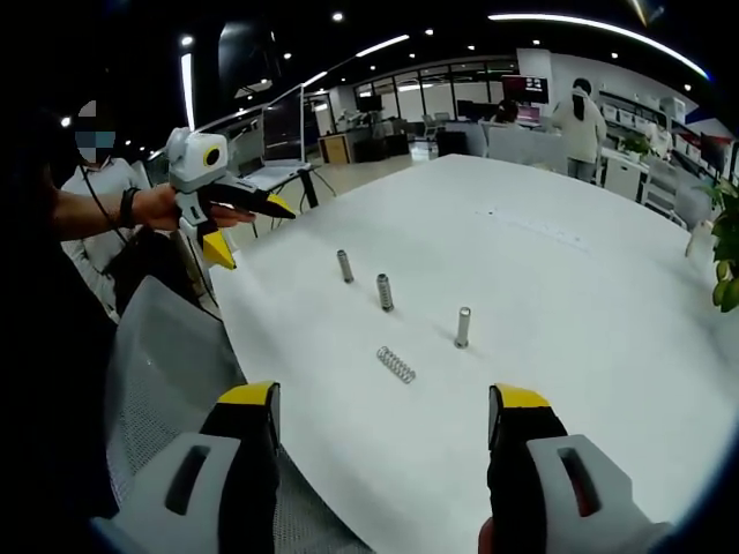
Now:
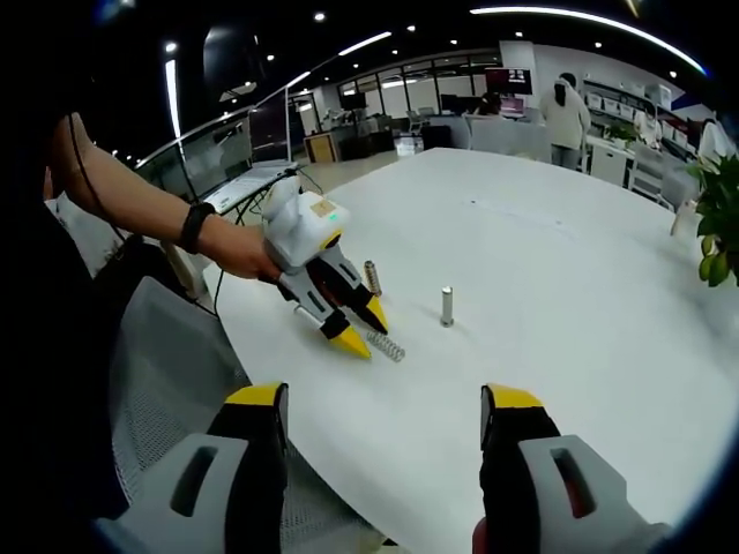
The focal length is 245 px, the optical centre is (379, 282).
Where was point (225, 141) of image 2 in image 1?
[239, 137]
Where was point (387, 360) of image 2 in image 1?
[397, 381]
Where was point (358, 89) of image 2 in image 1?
[374, 91]
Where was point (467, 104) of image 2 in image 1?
[483, 111]
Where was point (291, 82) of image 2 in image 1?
[307, 81]
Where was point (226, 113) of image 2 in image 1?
[242, 110]
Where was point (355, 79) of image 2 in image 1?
[371, 81]
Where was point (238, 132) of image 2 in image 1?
[253, 129]
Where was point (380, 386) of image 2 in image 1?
[388, 408]
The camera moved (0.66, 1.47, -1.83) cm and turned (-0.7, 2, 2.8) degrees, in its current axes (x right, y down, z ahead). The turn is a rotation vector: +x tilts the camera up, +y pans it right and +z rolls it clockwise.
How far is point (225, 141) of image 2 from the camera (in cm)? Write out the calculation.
Same point in image 1: (239, 137)
Lens distortion: too large to triangulate
Depth ≈ 440.1 cm
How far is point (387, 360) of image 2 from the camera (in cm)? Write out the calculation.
Same point in image 1: (397, 381)
Lens distortion: too large to triangulate
Depth ≈ 27.2 cm
